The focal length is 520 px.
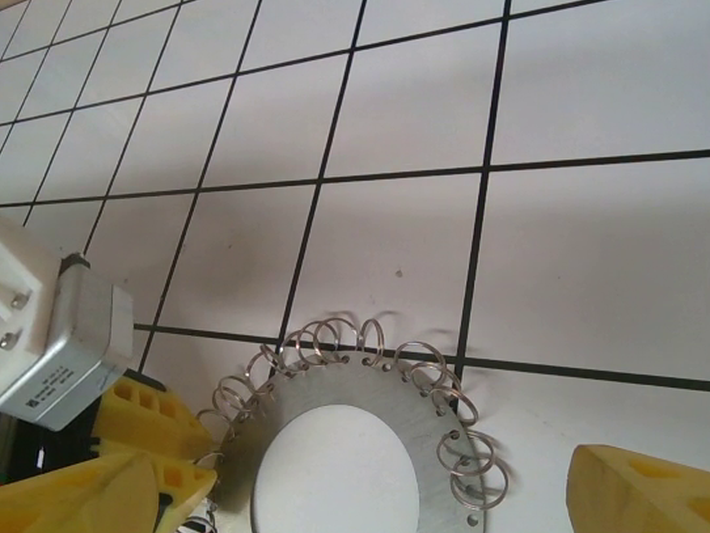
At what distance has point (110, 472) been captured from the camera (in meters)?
0.079

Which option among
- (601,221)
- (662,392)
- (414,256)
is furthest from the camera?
(414,256)

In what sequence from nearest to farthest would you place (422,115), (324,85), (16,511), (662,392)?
(16,511) → (662,392) → (422,115) → (324,85)

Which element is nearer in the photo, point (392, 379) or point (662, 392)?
point (662, 392)

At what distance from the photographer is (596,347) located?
21.1 centimetres

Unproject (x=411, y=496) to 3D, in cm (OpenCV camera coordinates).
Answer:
(2.5, 9.9, 21.9)

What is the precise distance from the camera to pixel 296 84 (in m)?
0.359

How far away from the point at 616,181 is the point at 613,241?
0.098ft

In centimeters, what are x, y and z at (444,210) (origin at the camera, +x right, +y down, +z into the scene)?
(4.6, -2.9, 26.9)

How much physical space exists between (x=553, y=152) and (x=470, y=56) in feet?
0.280

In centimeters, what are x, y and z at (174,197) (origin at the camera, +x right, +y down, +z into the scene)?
(-12.9, -4.9, 36.9)

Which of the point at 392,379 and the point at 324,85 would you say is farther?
the point at 324,85

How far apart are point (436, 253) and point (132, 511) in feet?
0.653

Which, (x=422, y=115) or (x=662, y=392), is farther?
(x=422, y=115)

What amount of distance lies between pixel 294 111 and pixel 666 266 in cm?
24.0

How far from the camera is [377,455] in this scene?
0.762 feet

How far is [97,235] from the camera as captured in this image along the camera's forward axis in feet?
1.291

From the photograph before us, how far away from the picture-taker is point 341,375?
0.842 ft

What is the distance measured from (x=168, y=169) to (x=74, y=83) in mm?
214

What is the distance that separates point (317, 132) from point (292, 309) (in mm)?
119

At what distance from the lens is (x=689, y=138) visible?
229mm

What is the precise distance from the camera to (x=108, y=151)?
0.433 m

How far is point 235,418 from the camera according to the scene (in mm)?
272
